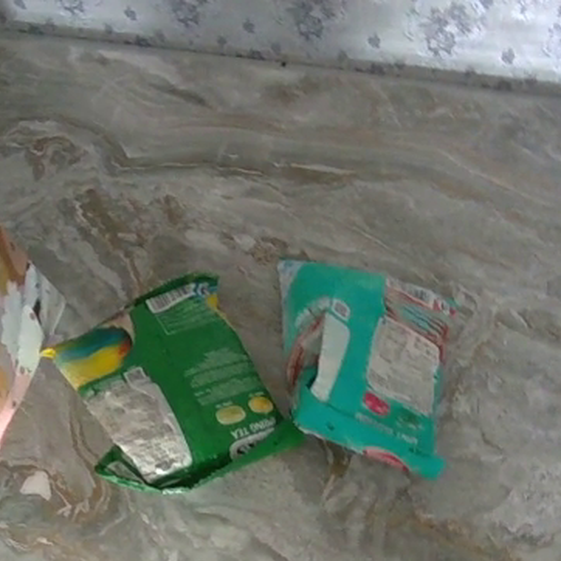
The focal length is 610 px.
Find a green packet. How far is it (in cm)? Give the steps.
Location: (163, 372)
Edge pixels: (106, 432), (247, 354)
Span in the image = √((247 - 106)² + (432 - 354)²) = 161 px
Real span ≈ 10.5 cm
Distance = focal length · real span / span in the image = 610 · 10.5 / 161 = 39.8 cm
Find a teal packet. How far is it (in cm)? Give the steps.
Location: (366, 333)
Edge pixels: (287, 362), (442, 376)
Span in the image = √((442 - 287)² + (376 - 362)²) = 156 px
Real span ≈ 10.1 cm
Distance = focal length · real span / span in the image = 610 · 10.1 / 156 = 39.5 cm
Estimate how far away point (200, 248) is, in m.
0.472
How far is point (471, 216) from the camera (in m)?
0.469
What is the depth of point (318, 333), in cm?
36.9
